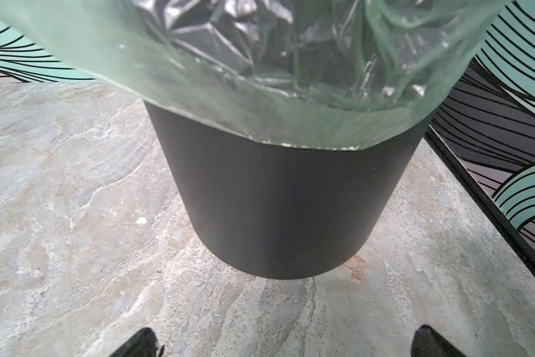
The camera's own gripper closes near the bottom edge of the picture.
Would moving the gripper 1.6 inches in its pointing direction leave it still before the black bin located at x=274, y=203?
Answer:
Yes
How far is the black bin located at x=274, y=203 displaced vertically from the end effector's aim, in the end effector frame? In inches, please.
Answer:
0.9 inches up
